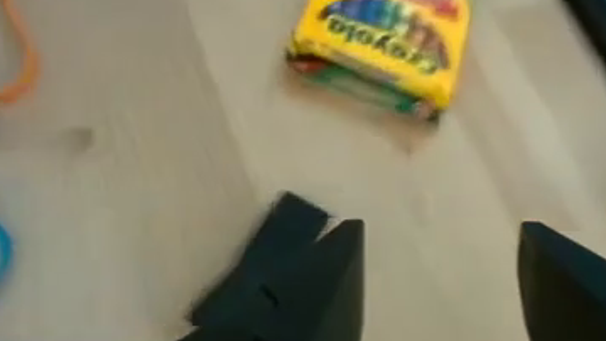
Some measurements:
(1) How far would I have to move to get from the surface at (252, 66) to the surface at (485, 260) in a straight line? No need to be exact.
Solution: The segment joining the surface at (252, 66) and the surface at (485, 260) has a length of 12 centimetres.
(2) Can you tell me whether the surface at (514, 135) or the surface at (125, 164) is closer to the camera?
Solution: Of the surface at (514, 135) and the surface at (125, 164), the camera is closer to the surface at (125, 164).
(3) How far away does the surface at (382, 119) sit from the point where this was shot? No need to be exact.
Solution: In this image, the depth of the surface at (382, 119) is roughly 23 centimetres.
(4) does the camera sit more than 40 centimetres from the surface at (19, 58)
Solution: no
(5) Estimate the camera's range to the surface at (17, 188). No need to be exact.
Solution: The range from the camera to the surface at (17, 188) is 20 centimetres.
